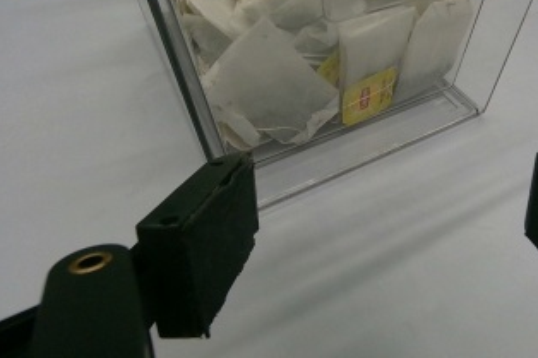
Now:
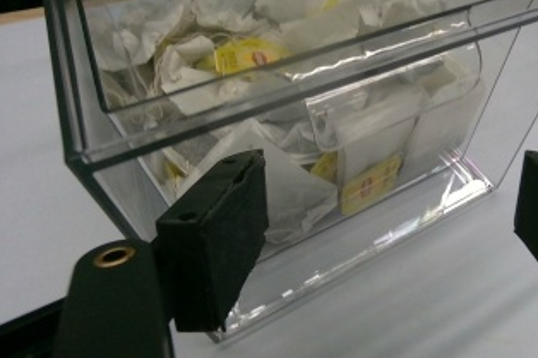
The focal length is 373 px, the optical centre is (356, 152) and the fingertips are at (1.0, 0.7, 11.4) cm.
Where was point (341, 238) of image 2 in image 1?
[342, 147]
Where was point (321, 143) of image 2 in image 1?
[326, 40]
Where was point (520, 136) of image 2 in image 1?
[499, 64]
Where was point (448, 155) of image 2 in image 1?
[439, 79]
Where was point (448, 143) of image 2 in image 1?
[439, 66]
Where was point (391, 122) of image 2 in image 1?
[387, 28]
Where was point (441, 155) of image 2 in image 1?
[432, 78]
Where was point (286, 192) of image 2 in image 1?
[295, 88]
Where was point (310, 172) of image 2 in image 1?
[317, 71]
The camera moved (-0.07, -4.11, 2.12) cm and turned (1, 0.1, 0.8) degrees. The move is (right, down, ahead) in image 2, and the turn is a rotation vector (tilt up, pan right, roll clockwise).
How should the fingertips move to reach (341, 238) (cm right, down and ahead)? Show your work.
In image 1: (342, 147)
Lens distortion: small
Corrected for the turn = (342, 147) rotated by (-1, -0.1, -0.8) degrees = (341, 154)
Disparity in y = 154 − 238 = -84 px
Pixels from centre = 154 − 152 = 2 px
Depth = (focal length × move down − pixels from centre × move ahead) ÷ disparity = (373 × (-4.11) − 2 × 2.12) ÷ (-84) = (-1533.03 − 4.24) ÷ (-84) = -1537.27 ÷ (-84) = 18.3 cm
Right of the camera = (x − centre x) × depth ÷ focal length = (341 − 356) × 18.3 ÷ 373 = -0.7 cm
Down from the camera = (y − centre y) × depth ÷ focal length = (238 − 152) × 18.3 ÷ 373 = 4.2 cm
From the fingertips = (right, down, depth) − fingertips = (-0.7, 4.2, 18.3) − (1.0, 0.7, 11.4) = (-1.7, 3.5, 6.9) cm
Would the fingertips close on that exact spot? no
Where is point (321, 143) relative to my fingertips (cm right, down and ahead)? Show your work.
In image 1: (326, 40)
Lens distortion: small
Corrected for the turn = (326, 40) rotated by (-1, -0.1, -0.8) degrees = (324, 47)
Disparity in y = 47 − 143 = -96 px
Pixels from centre = 47 − 152 = -105 px
Depth = (focal length × move down − pixels from centre × move ahead) ÷ disparity = (373 × (-4.11) − (-105) × 2.12) ÷ (-96) = (-1533.03 − (-222.6)) ÷ (-96) = -1310.43 ÷ (-96) = 13.7 cm
Right of the camera = (x − centre x) × depth ÷ focal length = (321 − 356) × 13.7 ÷ 373 = -1.3 cm
Down from the camera = (y − centre y) × depth ÷ focal length = (143 − 152) × 13.7 ÷ 373 = -0.3 cm
From the fingertips = (right, down, depth) − fingertips = (-1.3, -0.3, 13.7) − (1.0, 0.7, 11.4) = (-2.3, -1.0, 2.3) cm
Would the fingertips close on that exact spot? no
